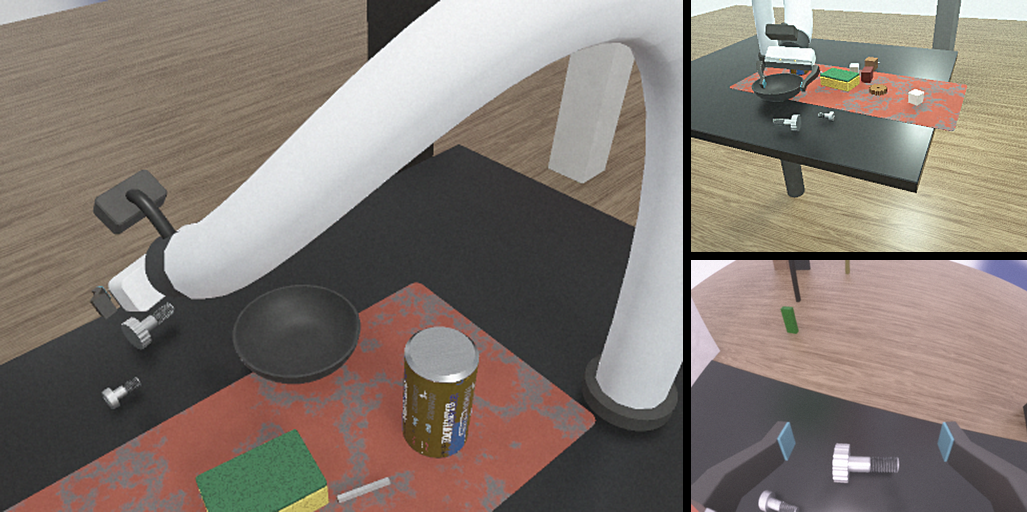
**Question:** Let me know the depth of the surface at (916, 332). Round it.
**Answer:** 1.4 m.

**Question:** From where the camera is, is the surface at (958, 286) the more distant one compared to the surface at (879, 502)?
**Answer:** Yep.

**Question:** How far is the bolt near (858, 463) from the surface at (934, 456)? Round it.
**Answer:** 0.1 m.

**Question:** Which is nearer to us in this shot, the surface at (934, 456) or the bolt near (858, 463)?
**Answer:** The bolt near (858, 463).

